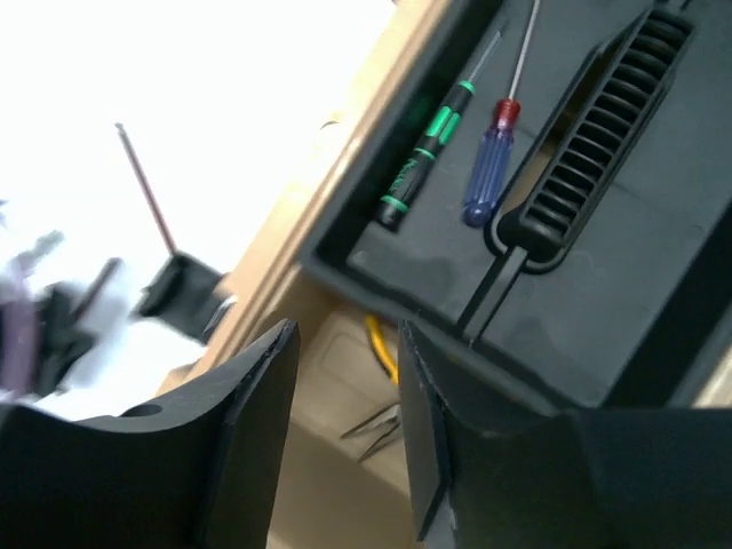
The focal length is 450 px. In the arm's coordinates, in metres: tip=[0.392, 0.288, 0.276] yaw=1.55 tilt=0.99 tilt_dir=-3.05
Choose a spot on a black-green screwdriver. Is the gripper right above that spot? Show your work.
Black-green screwdriver: pixel (395, 203)
Going straight down, the gripper lands at: (406, 327)
Offset right in the image ≈ 0.004 m
Offset up in the image ≈ 0.073 m
Image right, in the arm's axes = (cos(yaw), sin(yaw)) = (cos(1.55), sin(1.55)) = (0.021, 1.000)
Image up, in the arm's axes = (-sin(yaw), cos(yaw)) = (-1.000, 0.021)
Move = offset right × image right + offset up × image up = 0.004 × (0.021, 1.000) + 0.073 × (-1.000, 0.021) = (-0.073, 0.006) m
New position = tip + move = (0.392, 0.288) + (-0.073, 0.006) = (0.319, 0.294) m
Distance to move = √((-0.073)² + 0.006²) = 0.073 m
Lined up (within 0.02 m)? 0.073 ≥ 0.02, so no
